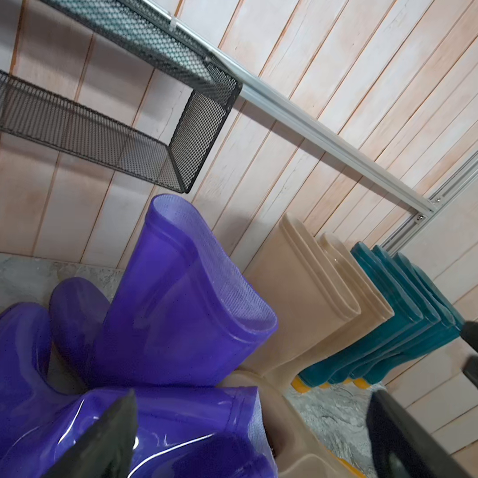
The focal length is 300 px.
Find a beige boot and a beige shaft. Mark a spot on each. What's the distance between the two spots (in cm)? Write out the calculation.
Beige boot: at (291, 272), depth ≈ 39.5 cm
Beige shaft: at (311, 472), depth ≈ 28.0 cm
Offset in the image plane ≈ 16.2 cm
Depth offset = 39.5 - 28.0 = 11.5 cm
Straight-line distance = √(offset in the image plane² + depth offset²) = √(16.2² + 11.5²) = 19.9 cm
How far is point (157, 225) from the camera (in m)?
0.259
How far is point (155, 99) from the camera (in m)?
0.409
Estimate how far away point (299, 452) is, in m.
0.299
